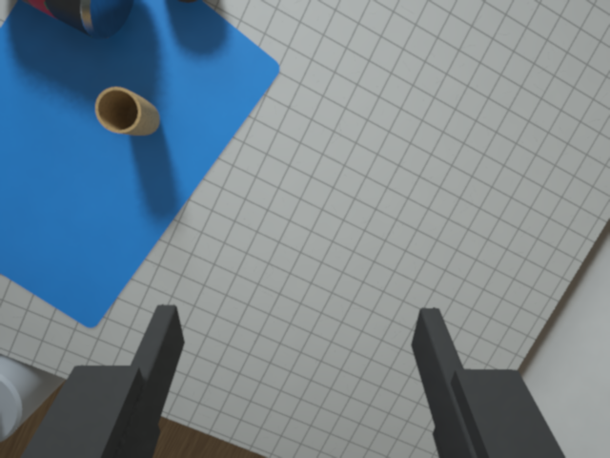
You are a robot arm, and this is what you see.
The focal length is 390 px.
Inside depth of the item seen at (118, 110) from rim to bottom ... 5.4 centimetres
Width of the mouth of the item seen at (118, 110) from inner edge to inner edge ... 3.1 centimetres
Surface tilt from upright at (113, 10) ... 0 deg
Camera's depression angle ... 80 deg
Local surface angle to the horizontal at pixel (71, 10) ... 49 deg
